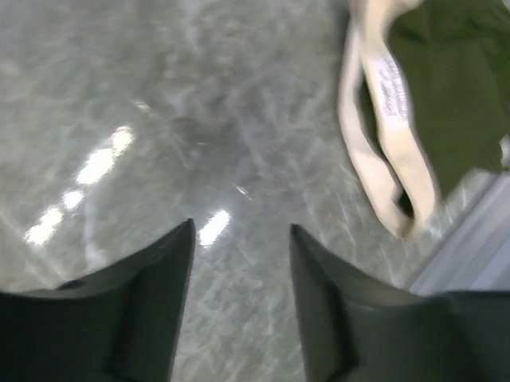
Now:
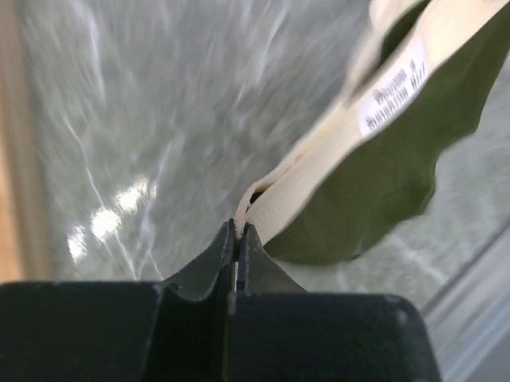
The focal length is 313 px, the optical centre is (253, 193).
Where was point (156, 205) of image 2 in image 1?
[97, 228]
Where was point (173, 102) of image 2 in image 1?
[81, 91]
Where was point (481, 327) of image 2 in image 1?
[478, 271]
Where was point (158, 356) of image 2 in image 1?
on the gripper
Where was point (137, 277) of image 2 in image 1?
hidden
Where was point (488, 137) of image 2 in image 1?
hidden
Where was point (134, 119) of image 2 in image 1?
[34, 127]
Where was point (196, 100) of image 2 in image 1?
[112, 83]
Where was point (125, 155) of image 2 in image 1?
[38, 176]
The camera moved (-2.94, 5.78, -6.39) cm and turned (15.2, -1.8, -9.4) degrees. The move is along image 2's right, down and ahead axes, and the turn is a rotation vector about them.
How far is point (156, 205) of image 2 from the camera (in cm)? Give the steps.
Same point in image 1: (97, 228)
Lens distortion: small
With the camera's turn undone = (97, 228) rotated by (-15.2, 1.8, 9.4) degrees = (90, 288)
Disparity in y = 288 - 205 = 83 px
Pixels from centre = 288 - 193 = 95 px
Depth = (focal length * move down - pixels from centre * move ahead) / disparity = (313 * 5.78 - 95 * (-6.39)) / 83 = (1809.14 - (-607.05)) / 83 = 2416.19 / 83 = 29.1 cm
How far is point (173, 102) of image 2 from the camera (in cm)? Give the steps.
Same point in image 1: (81, 91)
Lens distortion: small
With the camera's turn undone = (81, 91) rotated by (-15.2, 1.8, 9.4) degrees = (114, 154)
Disparity in x = 114 - 173 = -59 px
Pixels from centre = 114 - 253 = -139 px
Depth = (focal length * move right - pixels from centre * move ahead) / disparity = (313 * (-2.94) - (-139) * (-6.39)) / (-59) = (-920.22 - 888.21) / (-59) = -1808.43 / (-59) = 30.7 cm
